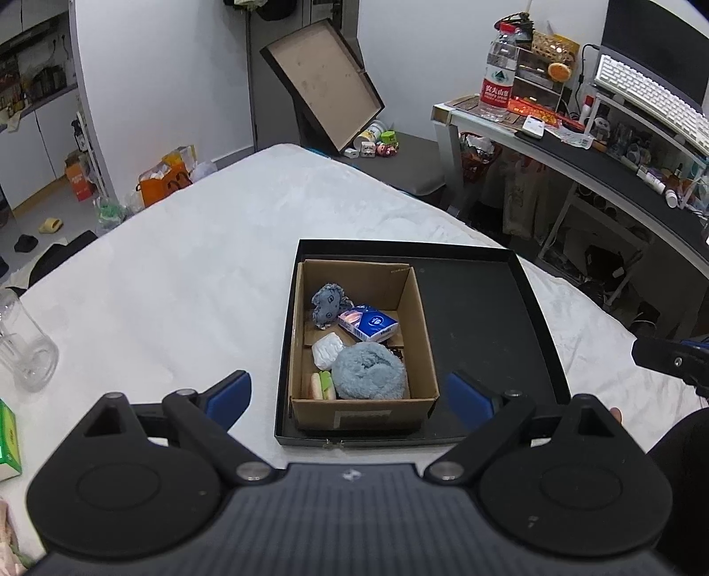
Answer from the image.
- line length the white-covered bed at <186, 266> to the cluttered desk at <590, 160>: 863 mm
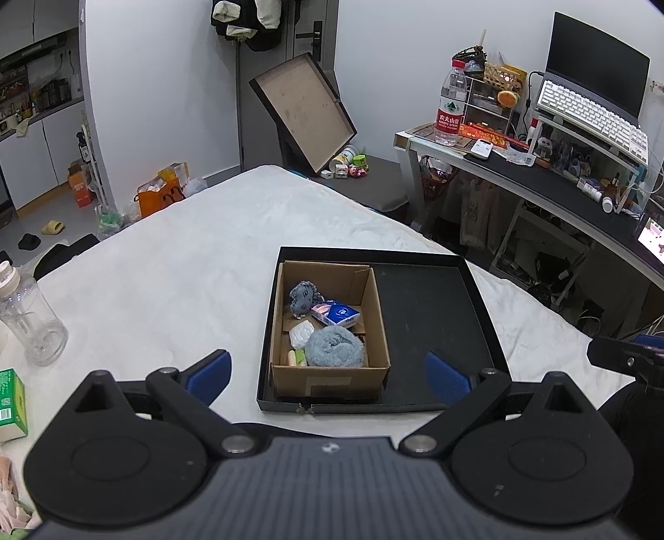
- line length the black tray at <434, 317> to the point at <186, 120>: 1732 mm
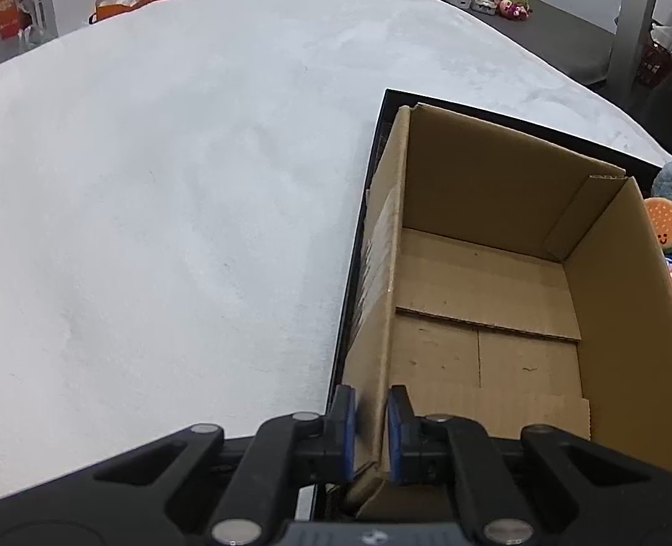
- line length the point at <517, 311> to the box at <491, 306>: 18 mm
